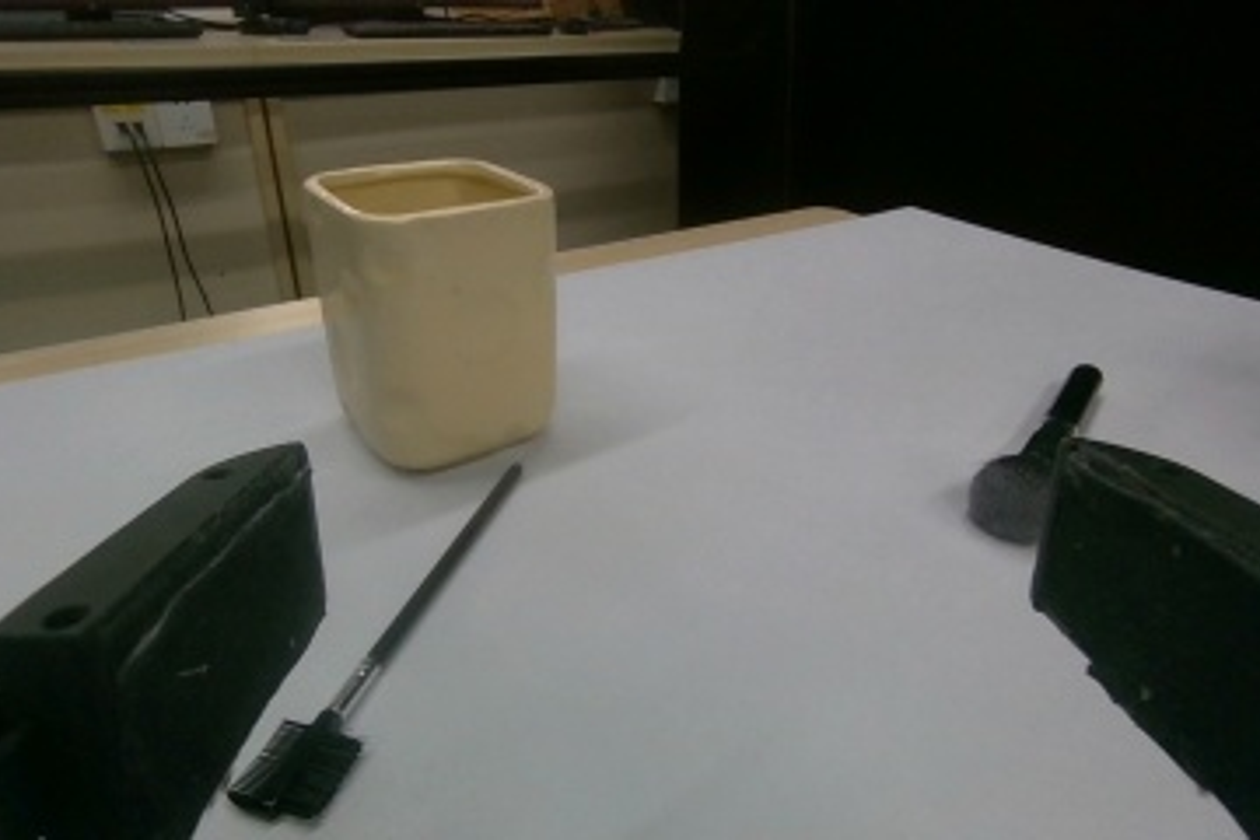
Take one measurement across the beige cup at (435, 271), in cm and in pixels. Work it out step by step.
Actual span ≈ 13.3 cm
Edges: (426, 161), (453, 461)
Apparent span = √((453 − 426)² + (461 − 161)²) = 301 px
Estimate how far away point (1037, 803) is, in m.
0.196
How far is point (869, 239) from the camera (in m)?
0.619
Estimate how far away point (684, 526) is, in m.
0.291
